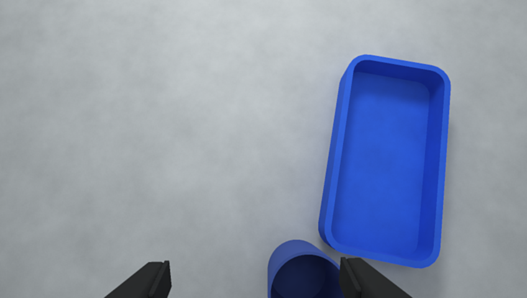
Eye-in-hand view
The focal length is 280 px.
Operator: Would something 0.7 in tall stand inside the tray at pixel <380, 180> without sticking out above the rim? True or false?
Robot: True.
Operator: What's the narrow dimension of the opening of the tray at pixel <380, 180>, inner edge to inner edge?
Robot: Roughly 3.9 in.
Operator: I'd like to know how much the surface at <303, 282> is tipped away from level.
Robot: Roughly 0 degrees.
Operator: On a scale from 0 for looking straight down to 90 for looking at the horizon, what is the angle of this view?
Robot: Roughly 12 degrees.
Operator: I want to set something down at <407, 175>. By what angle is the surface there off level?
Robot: Roughly 0 degrees.
